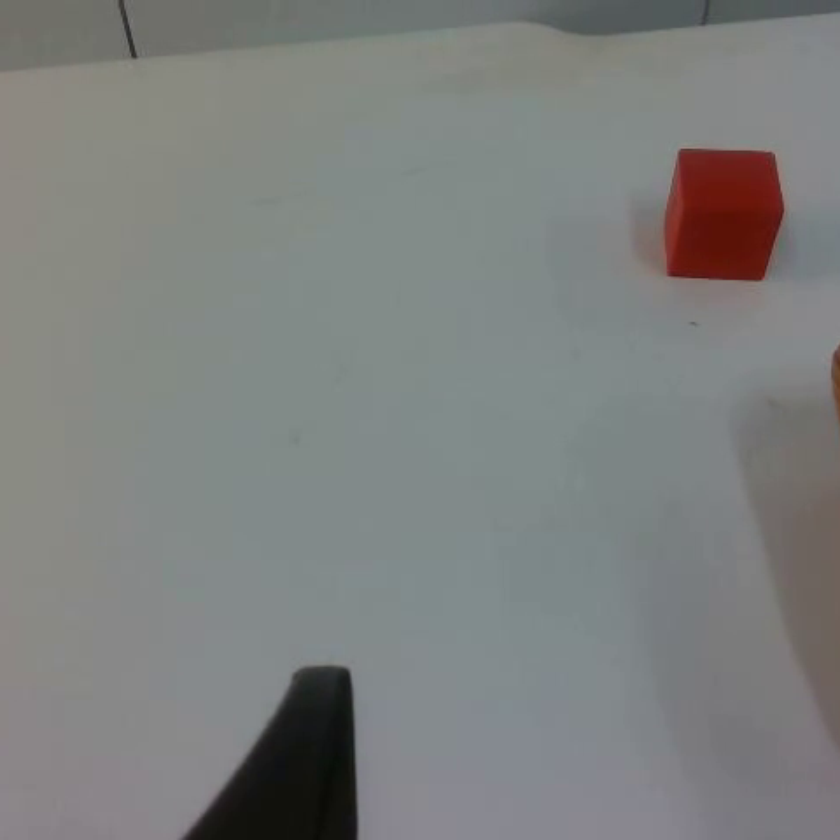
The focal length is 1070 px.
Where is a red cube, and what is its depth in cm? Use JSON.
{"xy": [725, 210], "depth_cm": 54.2}
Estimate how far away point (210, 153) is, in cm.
66.9
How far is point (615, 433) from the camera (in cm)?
51.0
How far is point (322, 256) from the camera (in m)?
0.602
